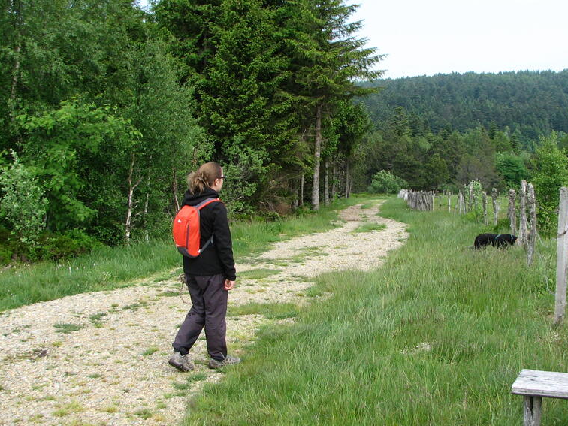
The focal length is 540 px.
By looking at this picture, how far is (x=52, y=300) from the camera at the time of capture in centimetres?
909

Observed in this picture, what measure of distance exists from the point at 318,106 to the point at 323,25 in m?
4.10

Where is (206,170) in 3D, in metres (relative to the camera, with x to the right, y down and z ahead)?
(-0.82, -0.45, 5.77)

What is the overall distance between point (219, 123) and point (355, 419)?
18.9 m

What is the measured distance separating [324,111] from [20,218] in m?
19.1

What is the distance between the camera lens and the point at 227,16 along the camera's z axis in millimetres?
22690

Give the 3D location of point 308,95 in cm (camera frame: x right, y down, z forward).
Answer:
(125, -597, 2714)

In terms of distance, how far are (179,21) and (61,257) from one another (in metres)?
15.2

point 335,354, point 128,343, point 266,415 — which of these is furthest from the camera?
point 128,343

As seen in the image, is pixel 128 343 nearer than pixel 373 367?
No

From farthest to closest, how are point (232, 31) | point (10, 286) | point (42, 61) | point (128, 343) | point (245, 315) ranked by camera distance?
point (232, 31), point (42, 61), point (10, 286), point (245, 315), point (128, 343)

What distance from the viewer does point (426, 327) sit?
20.3ft

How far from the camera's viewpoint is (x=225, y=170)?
19697 mm

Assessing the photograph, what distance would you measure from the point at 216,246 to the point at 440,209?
32.4 meters

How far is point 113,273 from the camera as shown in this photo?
36.0ft

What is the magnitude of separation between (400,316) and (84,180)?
35.5 ft

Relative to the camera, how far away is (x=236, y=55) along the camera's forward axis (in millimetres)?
22594

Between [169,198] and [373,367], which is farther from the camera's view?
[169,198]

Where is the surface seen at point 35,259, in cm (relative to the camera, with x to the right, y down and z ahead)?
(-544, 102, 1220)

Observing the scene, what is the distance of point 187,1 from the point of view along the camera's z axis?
2349 cm

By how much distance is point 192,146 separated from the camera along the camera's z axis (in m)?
16.4

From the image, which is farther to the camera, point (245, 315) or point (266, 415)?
point (245, 315)

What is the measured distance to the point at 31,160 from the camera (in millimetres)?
13669
